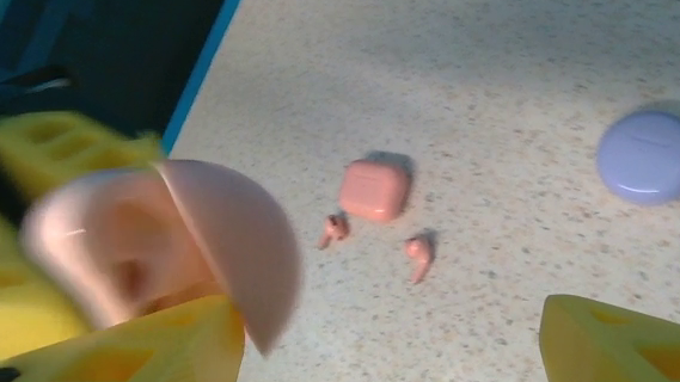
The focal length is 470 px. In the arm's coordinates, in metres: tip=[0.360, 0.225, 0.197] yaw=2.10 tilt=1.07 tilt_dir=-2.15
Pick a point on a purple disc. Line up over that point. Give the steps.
Purple disc: at (651, 154)
Where the gripper would land: (638, 346)
Error right in the image ~ 0.031 m
Error up in the image ~ 0.086 m
Image right, in the arm's axes = (cos(yaw), sin(yaw)) = (cos(2.10), sin(2.10)) = (-0.505, 0.863)
Image up, in the arm's axes = (-sin(yaw), cos(yaw)) = (-0.863, -0.505)
Move = error right * image right + error up * image up = 0.031 * (-0.505, 0.863) + 0.086 * (-0.863, -0.505) = (-0.090, -0.017) m
Goal = tip + move = (0.360, 0.225) + (-0.090, -0.017) = (0.270, 0.208) m
Length of the move = sqrt((-0.090)**2 + (-0.017)**2) = 0.092 m
Lined up to begin with (within 0.02 m)? 0.092 >= 0.02, so no
